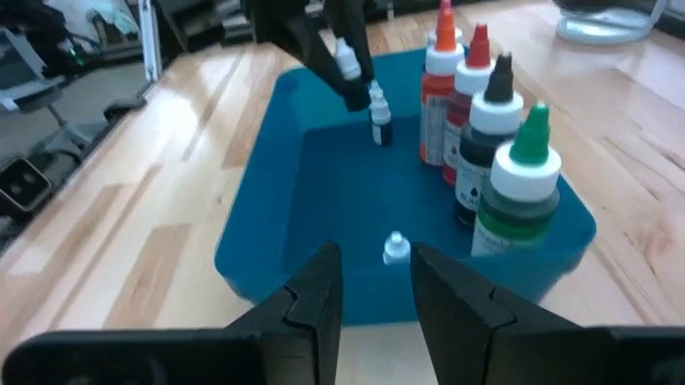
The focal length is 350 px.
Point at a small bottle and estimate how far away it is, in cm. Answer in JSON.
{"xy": [476, 65], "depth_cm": 22.0}
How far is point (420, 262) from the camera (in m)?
0.093
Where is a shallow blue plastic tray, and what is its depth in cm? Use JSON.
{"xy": [332, 187], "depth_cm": 31.3}
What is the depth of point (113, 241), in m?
0.303
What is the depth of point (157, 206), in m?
0.330
